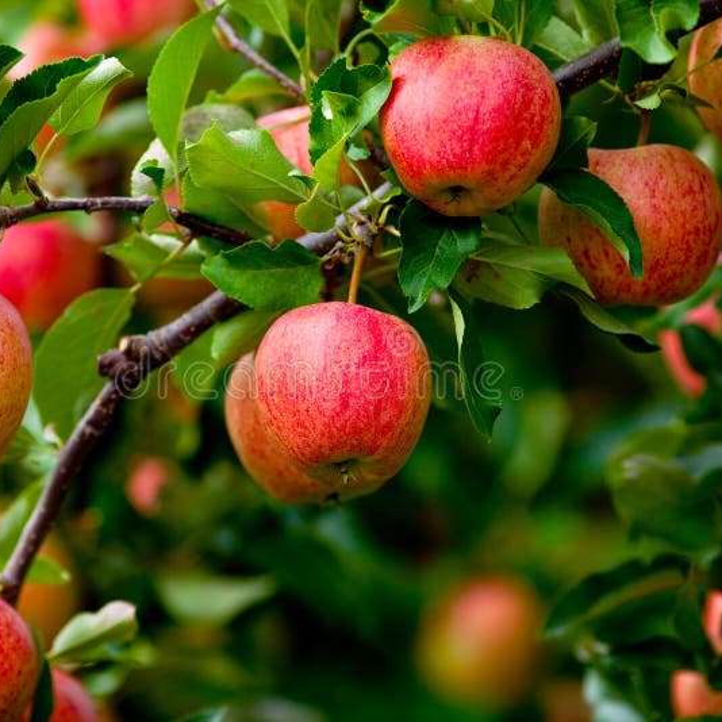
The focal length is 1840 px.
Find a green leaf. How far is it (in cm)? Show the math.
Position in the image: (77, 356)
Opposite edges: (46, 426), (108, 288)
Size in the image = sqrt((108 - 46)^2 + (426 - 288)^2) = 151 px
Real size: about 6.3 cm
Distance from the camera = focal length * real size / size in the image = 1840 * 6.3 / 151 = 76.8 cm
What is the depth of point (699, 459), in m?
0.844
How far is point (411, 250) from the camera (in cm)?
65.5
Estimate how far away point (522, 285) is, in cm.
67.0
